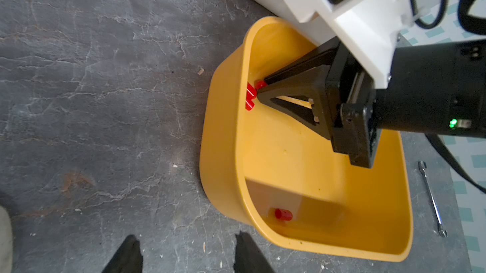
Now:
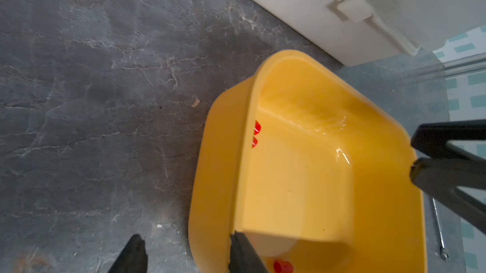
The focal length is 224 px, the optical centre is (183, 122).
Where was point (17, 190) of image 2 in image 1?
[66, 123]
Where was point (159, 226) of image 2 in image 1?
[175, 166]
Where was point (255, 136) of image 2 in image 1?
[250, 98]
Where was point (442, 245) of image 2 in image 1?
[439, 222]
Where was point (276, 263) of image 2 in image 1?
[277, 210]
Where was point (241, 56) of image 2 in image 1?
[236, 37]
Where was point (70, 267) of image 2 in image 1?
[106, 188]
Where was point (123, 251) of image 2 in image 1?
on the gripper
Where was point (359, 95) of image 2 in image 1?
hidden
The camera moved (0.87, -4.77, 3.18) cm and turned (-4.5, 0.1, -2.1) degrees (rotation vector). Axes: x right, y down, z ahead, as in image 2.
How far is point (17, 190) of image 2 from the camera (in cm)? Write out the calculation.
Match in image 1: (66, 123)
Lens distortion: small
Corrected for the turn = (66, 123) rotated by (4.5, -0.1, 2.1) degrees = (65, 101)
Shift in y = 101 - 190 = -89 px
Pixels from centre = 101 - 122 = -21 px
Depth = (focal length * move down - pixels from centre * move ahead) / shift = (224 * (-4.77) - (-21) * 3.18) / (-89) = (-1068.48 - (-66.78)) / (-89) = -1001.7 / (-89) = 11.3 cm
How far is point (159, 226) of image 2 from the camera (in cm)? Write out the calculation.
Match in image 1: (175, 166)
Lens distortion: small, but non-square pixels can throw off triangulation
Estimated depth: about 15.4 cm
